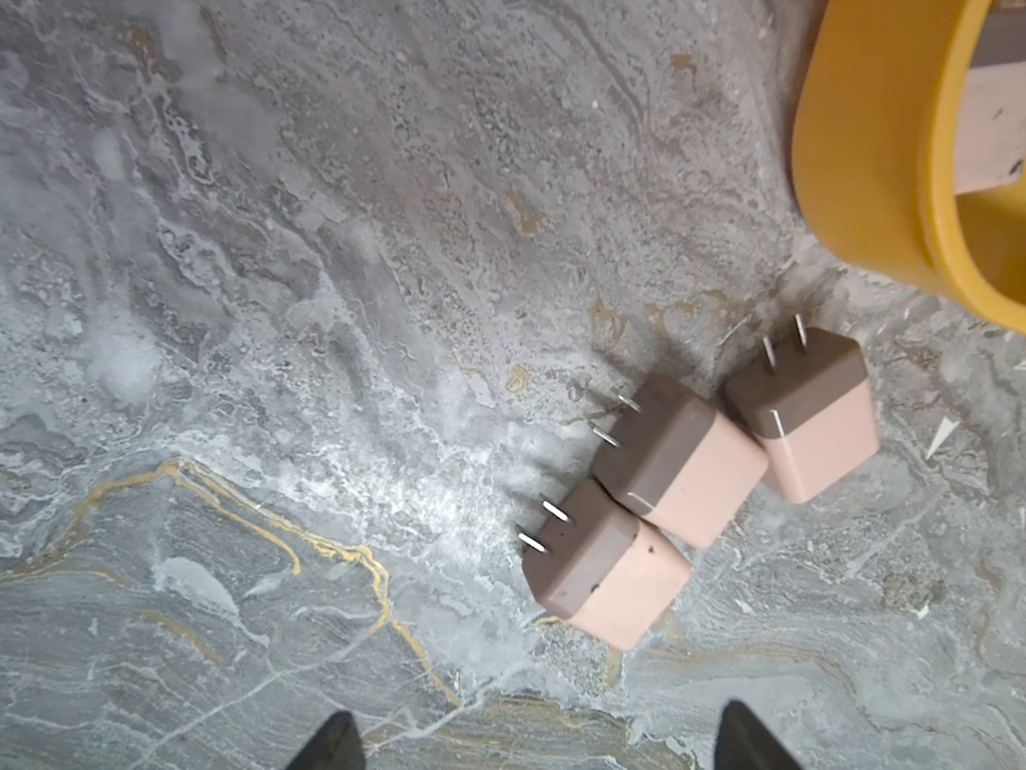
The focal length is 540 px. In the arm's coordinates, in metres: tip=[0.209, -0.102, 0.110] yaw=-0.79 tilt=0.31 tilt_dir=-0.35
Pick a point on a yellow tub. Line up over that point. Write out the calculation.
Yellow tub: pixel (859, 159)
Where the gripper would land: (457, 486)
Gap right in the picture ~ 0.104 m
Gap up in the picture ~ 0.093 m
Picture right, in the arm's axes = (cos(yaw), sin(yaw)) = (cos(-0.79), sin(-0.79)) = (0.704, -0.710)
Picture up, in the arm's axes = (-sin(yaw), cos(yaw)) = (0.710, 0.704)
Move = gap right * picture right + gap up * picture up = 0.104 * (0.704, -0.710) + 0.093 * (0.710, 0.704) = (0.139, -0.008) m
New position = tip + move = (0.209, -0.102) + (0.139, -0.008) = (0.348, -0.110) m
Length of the move = sqrt(0.139**2 + (-0.008)**2) = 0.139 m
Already lined up (within 0.02 m)? 0.139 >= 0.02, so no
